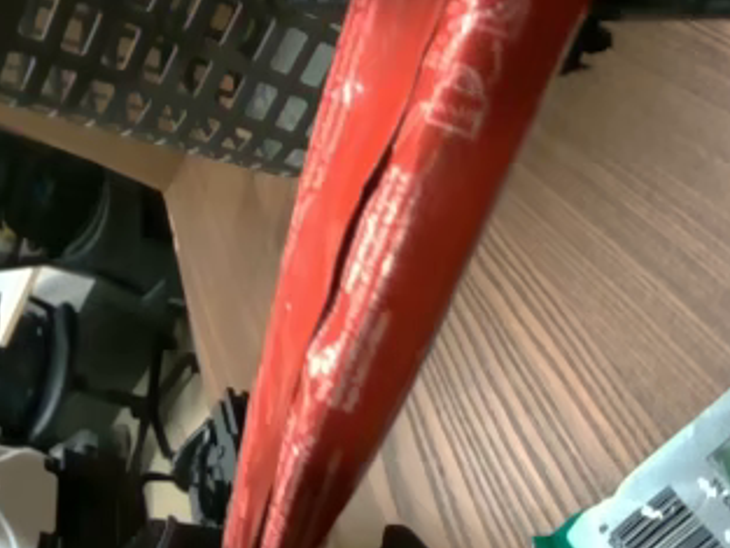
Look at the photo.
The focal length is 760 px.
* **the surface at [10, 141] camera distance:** 1383 millimetres
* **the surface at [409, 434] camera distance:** 411 millimetres
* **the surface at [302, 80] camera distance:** 461 millimetres
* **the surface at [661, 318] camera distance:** 309 millimetres
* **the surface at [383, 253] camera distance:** 67 millimetres
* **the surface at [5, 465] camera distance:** 362 millimetres
